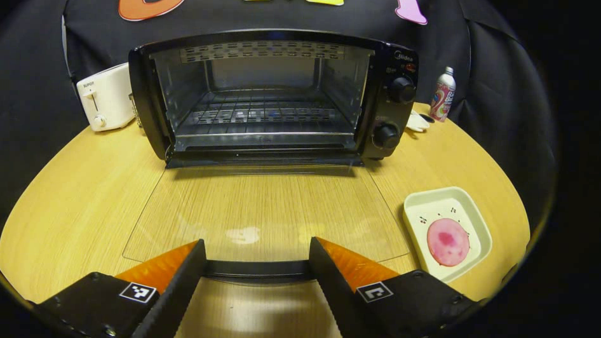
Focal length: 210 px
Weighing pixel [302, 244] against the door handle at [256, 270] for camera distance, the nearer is the door handle at [256, 270].
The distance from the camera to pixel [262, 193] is 0.222 m.
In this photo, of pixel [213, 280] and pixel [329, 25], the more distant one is pixel [329, 25].
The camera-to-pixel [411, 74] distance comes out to 0.178 m.
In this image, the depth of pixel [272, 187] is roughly 0.231 m.
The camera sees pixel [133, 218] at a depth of 0.163 m.
